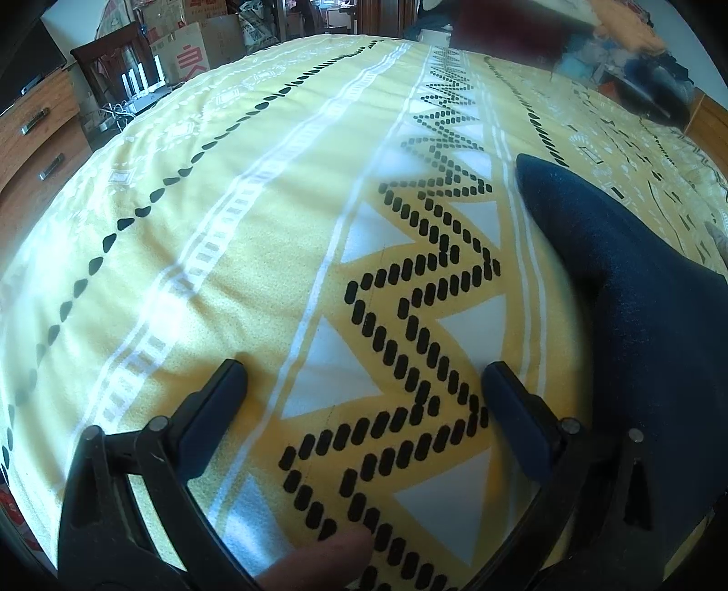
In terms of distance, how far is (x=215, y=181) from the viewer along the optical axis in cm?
16.9

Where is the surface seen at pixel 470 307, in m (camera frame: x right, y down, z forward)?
(0.050, 0.008, 0.118)

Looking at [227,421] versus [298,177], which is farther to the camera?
[298,177]

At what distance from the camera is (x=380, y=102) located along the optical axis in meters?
0.257

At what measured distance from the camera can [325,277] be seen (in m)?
0.122

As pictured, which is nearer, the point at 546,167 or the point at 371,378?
the point at 371,378

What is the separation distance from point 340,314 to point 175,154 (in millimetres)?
235

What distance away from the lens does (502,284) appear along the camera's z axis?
127 millimetres

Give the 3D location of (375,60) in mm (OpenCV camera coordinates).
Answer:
(29, -429, 394)

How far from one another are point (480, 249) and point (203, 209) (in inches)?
6.50

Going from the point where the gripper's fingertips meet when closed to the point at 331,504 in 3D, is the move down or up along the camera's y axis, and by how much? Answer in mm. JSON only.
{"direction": "down", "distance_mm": 36}

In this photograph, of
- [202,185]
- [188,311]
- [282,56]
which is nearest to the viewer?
[188,311]

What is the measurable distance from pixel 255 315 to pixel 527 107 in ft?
1.589

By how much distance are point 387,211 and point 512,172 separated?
0.424 ft

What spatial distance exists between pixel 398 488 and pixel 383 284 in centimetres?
8.3

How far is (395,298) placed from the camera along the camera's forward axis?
0.119 metres

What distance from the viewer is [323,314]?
4.41 inches

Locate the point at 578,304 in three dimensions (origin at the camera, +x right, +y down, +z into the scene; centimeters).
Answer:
(12.5, 0.9, 12.4)

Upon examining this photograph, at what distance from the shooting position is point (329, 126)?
215mm

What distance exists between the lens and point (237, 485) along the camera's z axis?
0.234ft

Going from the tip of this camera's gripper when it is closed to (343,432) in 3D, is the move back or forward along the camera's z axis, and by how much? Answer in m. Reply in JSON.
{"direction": "back", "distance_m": 0.044}

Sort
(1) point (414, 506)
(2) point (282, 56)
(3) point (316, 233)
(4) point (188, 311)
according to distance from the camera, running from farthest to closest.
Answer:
(2) point (282, 56)
(3) point (316, 233)
(4) point (188, 311)
(1) point (414, 506)

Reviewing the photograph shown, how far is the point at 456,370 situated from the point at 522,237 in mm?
99

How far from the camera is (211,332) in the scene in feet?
0.339

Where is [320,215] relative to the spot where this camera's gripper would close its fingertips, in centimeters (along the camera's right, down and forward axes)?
(-2.1, -7.4, 1.5)

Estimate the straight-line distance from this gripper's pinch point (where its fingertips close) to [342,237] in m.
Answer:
0.061
